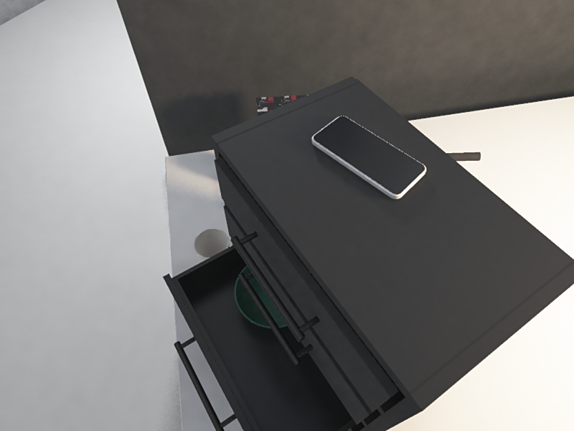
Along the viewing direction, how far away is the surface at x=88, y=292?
67.0 inches
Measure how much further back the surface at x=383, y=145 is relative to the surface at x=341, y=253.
3.5 inches
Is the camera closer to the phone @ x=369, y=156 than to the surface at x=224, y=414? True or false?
true
